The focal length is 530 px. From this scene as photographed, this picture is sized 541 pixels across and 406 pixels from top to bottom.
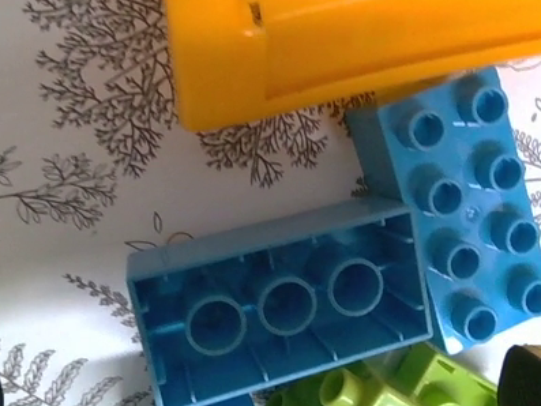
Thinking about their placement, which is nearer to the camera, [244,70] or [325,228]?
[244,70]

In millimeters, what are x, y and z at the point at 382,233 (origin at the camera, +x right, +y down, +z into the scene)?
(26, 7, 127)

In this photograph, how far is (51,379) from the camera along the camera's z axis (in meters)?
0.127

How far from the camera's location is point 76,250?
0.408ft

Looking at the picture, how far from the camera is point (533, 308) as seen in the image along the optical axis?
13.3cm

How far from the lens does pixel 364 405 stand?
0.380 ft

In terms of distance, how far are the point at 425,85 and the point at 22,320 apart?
109 mm

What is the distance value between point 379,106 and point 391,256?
35 millimetres

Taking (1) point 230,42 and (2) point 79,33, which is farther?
(2) point 79,33

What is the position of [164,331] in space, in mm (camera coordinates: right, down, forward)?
(-24, 28, 117)

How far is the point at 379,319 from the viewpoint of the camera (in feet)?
0.419

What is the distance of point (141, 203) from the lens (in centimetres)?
12.7

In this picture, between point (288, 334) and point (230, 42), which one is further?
point (288, 334)

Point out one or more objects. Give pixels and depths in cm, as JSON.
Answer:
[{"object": "studs-up blue lego", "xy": [465, 206], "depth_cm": 12.7}, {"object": "upturned blue lego", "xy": [281, 308], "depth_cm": 12.1}]

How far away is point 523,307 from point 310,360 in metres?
0.053

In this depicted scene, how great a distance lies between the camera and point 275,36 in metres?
0.089

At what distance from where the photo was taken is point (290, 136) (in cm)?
13.4

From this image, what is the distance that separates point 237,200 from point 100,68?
1.80 inches
